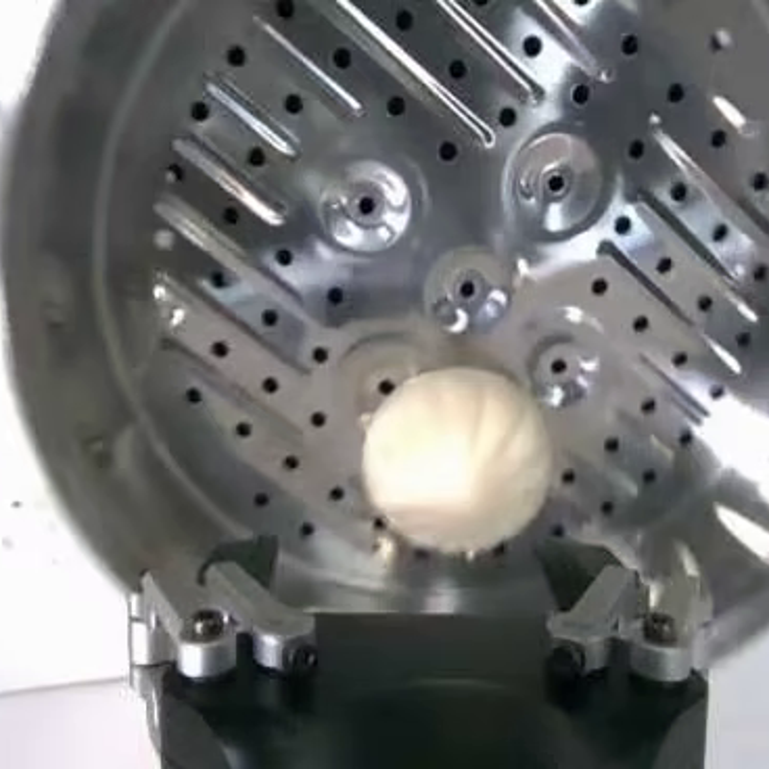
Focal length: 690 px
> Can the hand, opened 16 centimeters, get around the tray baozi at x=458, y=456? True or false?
True
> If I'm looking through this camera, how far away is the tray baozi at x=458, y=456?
250 millimeters
